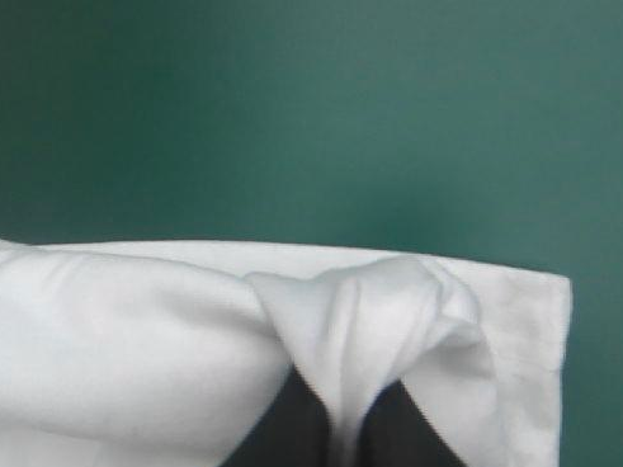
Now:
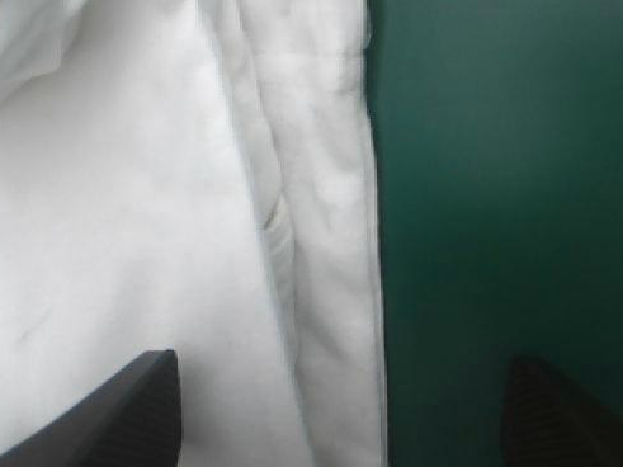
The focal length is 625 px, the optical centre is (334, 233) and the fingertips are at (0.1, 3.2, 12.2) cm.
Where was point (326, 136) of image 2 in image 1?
[532, 401]
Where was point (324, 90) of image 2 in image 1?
[540, 368]
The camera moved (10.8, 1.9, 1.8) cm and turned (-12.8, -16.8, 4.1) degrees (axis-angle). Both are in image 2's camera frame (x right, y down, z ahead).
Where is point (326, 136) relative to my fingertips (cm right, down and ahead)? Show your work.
In image 1: (532, 401)
Lens distortion: small
Corrected for the turn = (532, 401) rotated by (12.8, 16.8, -4.1) degrees = (759, 248)
Shift in x = 759 - 326 = 433 px
Pixels from centre = 759 - 334 = 425 px
Depth = (focal length * move right - pixels from centre * move ahead) / shift = (625 * 10.8 - 425 * 1.8) / 433 = (6750 - 765) / 433 = 5985 / 433 = 13.8 cm
Right of the camera = (x - centre x) * depth / focal length = (326 - 334) * 13.8 / 625 = -0.2 cm
Down from the camera = (y - centre y) * depth / focal length = (136 - 233) * 13.8 / 625 = -2.1 cm
From the fingertips = (right, down, depth) - fingertips = (-0.2, -2.1, 13.8) - (0.1, 3.2, 12.2) = (-0.3, -5.3, 1.6) cm
If I closed now, would that point be between the fingertips? no
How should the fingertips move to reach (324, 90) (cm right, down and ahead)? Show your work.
In image 1: (540, 368)
Lens distortion: small
Corrected for the turn = (540, 368) rotated by (12.8, 16.8, -4.1) degrees = (771, 211)
Shift in x = 771 - 324 = 447 px
Pixels from centre = 771 - 334 = 437 px
Depth = (focal length * move right - pixels from centre * move ahead) / shift = (625 * 10.8 - 437 * 1.8) / 447 = (6750 - 786.6) / 447 = 5963.4 / 447 = 13.3 cm
Right of the camera = (x - centre x) * depth / focal length = (324 - 334) * 13.3 / 625 = -0.2 cm
Down from the camera = (y - centre y) * depth / focal length = (90 - 233) * 13.3 / 625 = -3.0 cm
From the fingertips = (right, down, depth) - fingertips = (-0.2, -3.0, 13.3) - (0.1, 3.2, 12.2) = (-0.3, -6.2, 1.1) cm
If I closed now, would that point be between the fingertips? no
